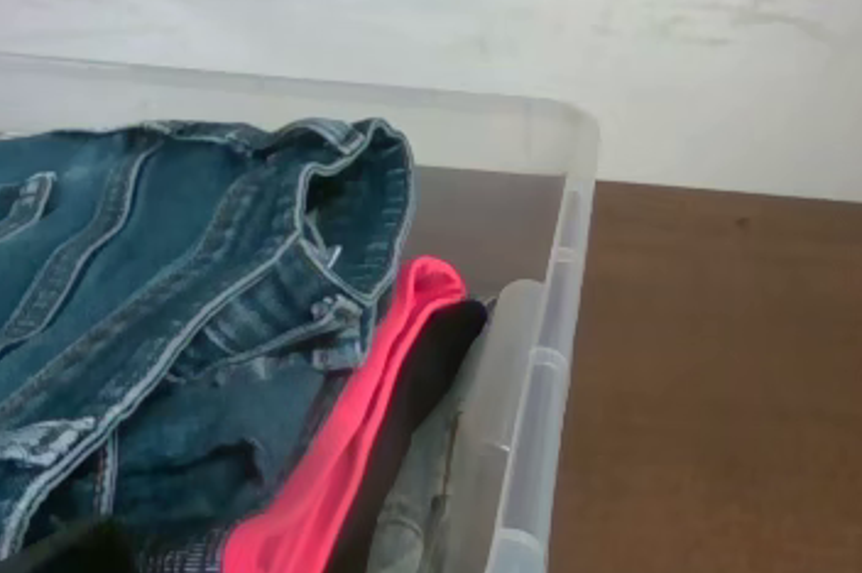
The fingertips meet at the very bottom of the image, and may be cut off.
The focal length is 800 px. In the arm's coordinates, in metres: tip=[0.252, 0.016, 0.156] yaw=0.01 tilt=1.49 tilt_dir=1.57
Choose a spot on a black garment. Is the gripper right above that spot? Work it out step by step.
Black garment: at (429, 368)
Spot straight below the gripper: below the picture
Error right in the picture ~ -0.025 m
Error up in the picture ~ 0.170 m
Picture right, in the arm's axes = (cos(yaw), sin(yaw)) = (cos(0.01), sin(0.01)) = (1.000, 0.010)
Picture up, in the arm's axes = (-sin(yaw), cos(yaw)) = (-0.010, 1.000)
Move = error right * picture right + error up * picture up = -0.025 * (1.000, 0.010) + 0.170 * (-0.010, 1.000) = (-0.027, 0.170) m
Target = tip + move = (0.252, 0.016) + (-0.027, 0.170) = (0.225, 0.186) m
Length of the move = sqrt((-0.027)**2 + 0.170**2) = 0.172 m
Lined up (within 0.02 m)? 0.172 >= 0.02, so no
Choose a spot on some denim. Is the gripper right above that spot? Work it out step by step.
Denim: at (216, 270)
Spot straight below the gripper: below the picture
Error right in the picture ~ -0.092 m
Error up in the picture ~ 0.156 m
Picture right, in the arm's axes = (cos(yaw), sin(yaw)) = (cos(0.01), sin(0.01)) = (1.000, 0.010)
Picture up, in the arm's axes = (-sin(yaw), cos(yaw)) = (-0.010, 1.000)
Move = error right * picture right + error up * picture up = -0.092 * (1.000, 0.010) + 0.156 * (-0.010, 1.000) = (-0.094, 0.155) m
Target = tip + move = (0.252, 0.016) + (-0.094, 0.155) = (0.158, 0.171) m
Length of the move = sqrt((-0.094)**2 + 0.155**2) = 0.181 m
Lined up (within 0.02 m)? 0.181 >= 0.02, so no
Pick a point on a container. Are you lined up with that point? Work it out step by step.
Container: at (505, 148)
Spot straight below the gripper: below the picture
Error right in the picture ~ 0.000 m
Error up in the picture ~ 0.272 m
Picture right, in the arm's axes = (cos(yaw), sin(yaw)) = (cos(0.01), sin(0.01)) = (1.000, 0.010)
Picture up, in the arm's axes = (-sin(yaw), cos(yaw)) = (-0.010, 1.000)
Move = error right * picture right + error up * picture up = 0.000 * (1.000, 0.010) + 0.272 * (-0.010, 1.000) = (-0.003, 0.272) m
Target = tip + move = (0.252, 0.016) + (-0.003, 0.272) = (0.249, 0.288) m
Length of the move = sqrt((-0.003)**2 + 0.272**2) = 0.272 m
Lined up (within 0.02 m)? 0.272 >= 0.02, so no
